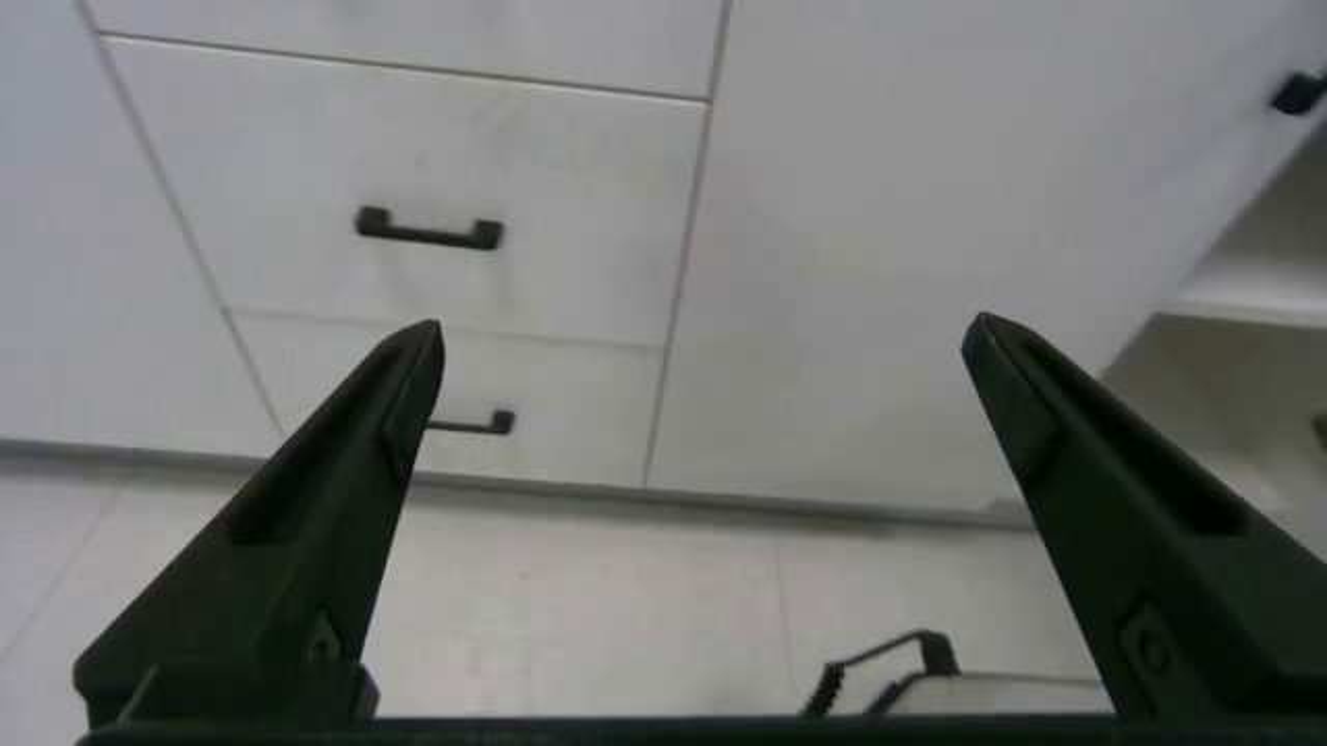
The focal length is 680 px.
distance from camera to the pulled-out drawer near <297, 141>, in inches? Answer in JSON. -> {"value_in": 18.1}
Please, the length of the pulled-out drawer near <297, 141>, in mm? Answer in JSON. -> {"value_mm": 371}
